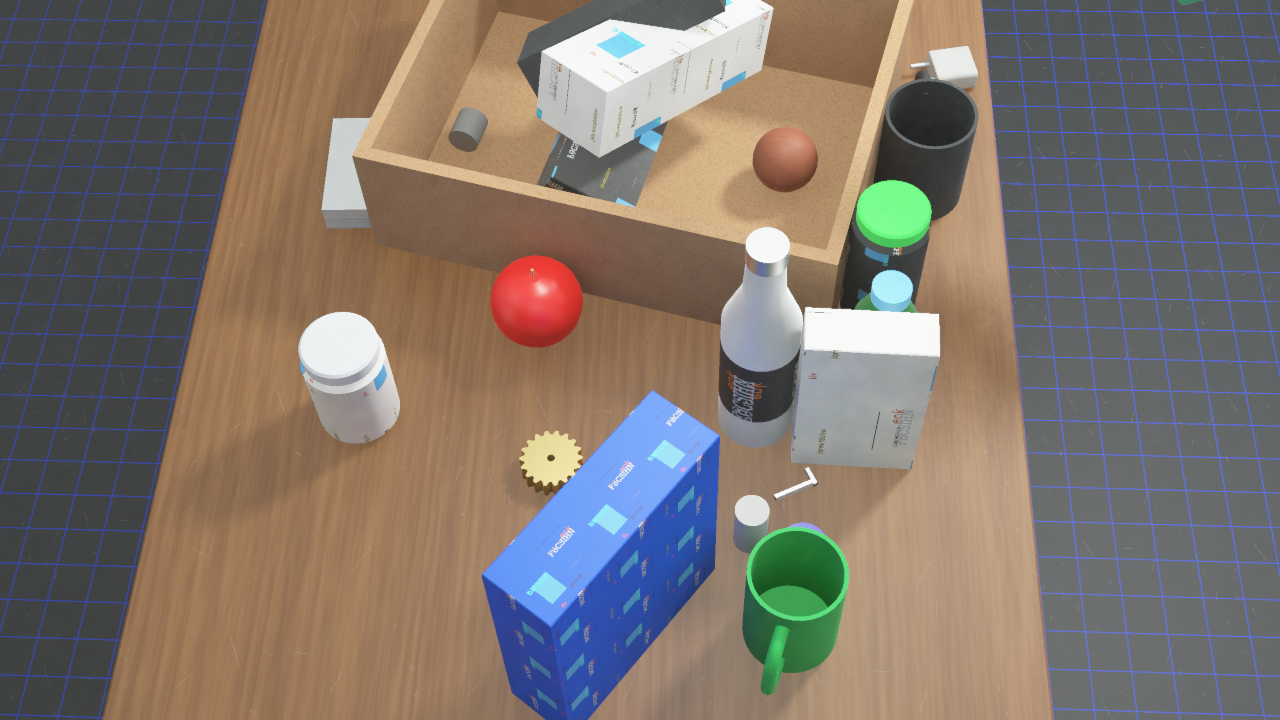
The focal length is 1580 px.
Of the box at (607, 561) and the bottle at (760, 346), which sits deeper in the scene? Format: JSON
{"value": "bottle"}
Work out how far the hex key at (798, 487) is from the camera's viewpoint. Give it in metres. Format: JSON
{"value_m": 1.24}
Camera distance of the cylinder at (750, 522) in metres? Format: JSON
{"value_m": 1.17}
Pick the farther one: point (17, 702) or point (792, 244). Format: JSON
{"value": "point (17, 702)"}
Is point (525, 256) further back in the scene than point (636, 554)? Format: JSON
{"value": true}
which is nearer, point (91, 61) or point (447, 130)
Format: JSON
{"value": "point (447, 130)"}
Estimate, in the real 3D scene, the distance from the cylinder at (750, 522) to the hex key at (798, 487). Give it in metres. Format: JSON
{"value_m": 0.08}
